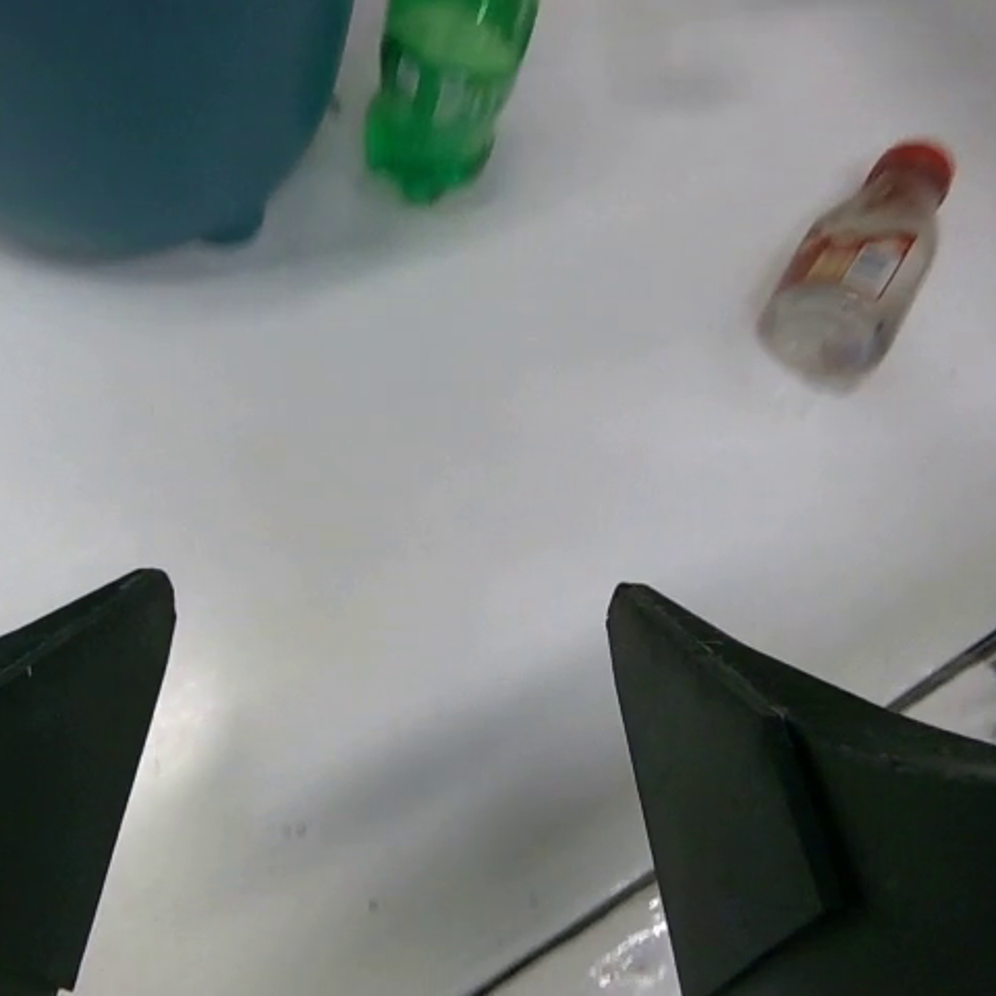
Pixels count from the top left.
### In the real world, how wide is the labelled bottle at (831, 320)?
My estimate is 6.0 centimetres.

